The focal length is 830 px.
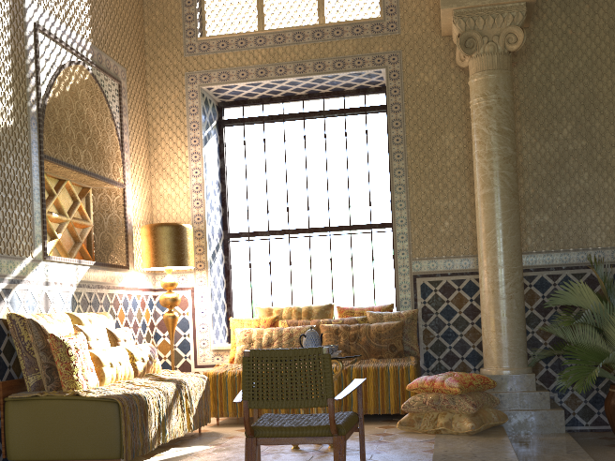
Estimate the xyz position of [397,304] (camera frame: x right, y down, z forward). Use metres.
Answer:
(1.31, 1.08, 11.99)

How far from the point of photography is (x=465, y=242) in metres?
11.9

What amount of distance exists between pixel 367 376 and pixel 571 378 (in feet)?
8.25

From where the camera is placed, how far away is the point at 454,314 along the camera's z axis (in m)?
11.8

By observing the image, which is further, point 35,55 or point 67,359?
point 35,55

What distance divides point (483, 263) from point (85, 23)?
238 inches

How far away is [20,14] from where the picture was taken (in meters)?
9.19

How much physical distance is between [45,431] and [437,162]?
6.76 metres

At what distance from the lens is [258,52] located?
12.7 metres

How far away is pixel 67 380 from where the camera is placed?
8.00 meters

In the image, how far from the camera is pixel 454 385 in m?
9.37

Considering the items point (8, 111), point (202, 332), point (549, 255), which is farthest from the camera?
point (202, 332)

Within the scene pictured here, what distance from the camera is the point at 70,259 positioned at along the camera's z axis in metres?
9.83

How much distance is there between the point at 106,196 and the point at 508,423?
615cm

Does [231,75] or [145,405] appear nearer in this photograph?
[145,405]

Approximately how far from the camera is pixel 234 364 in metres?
11.5

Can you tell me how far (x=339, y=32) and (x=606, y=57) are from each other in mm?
3769

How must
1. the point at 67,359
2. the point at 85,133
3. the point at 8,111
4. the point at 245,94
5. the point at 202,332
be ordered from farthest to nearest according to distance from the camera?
the point at 245,94 > the point at 202,332 > the point at 85,133 > the point at 8,111 > the point at 67,359

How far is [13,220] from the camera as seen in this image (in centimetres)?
863

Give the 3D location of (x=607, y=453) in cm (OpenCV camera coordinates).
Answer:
(357, 264, 972)

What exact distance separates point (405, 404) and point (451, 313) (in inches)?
100

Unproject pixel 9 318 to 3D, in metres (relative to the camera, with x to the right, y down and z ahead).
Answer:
(-2.99, 0.88, 8.25)

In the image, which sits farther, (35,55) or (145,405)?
(35,55)
